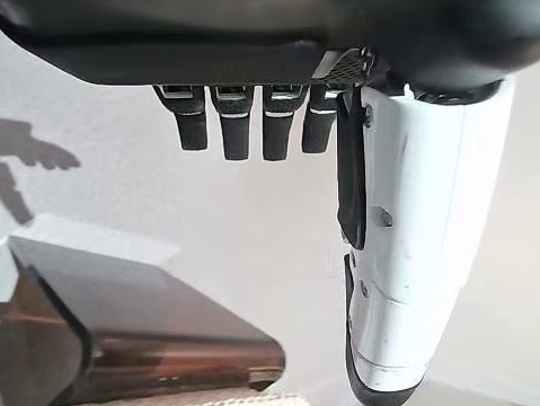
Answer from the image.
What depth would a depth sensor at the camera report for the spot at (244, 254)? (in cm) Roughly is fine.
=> 92
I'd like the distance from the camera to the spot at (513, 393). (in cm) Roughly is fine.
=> 142
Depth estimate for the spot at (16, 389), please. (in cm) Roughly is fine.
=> 56
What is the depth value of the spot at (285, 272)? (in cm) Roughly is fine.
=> 104
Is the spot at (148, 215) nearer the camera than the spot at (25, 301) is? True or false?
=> false
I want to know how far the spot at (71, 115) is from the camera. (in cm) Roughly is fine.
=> 62
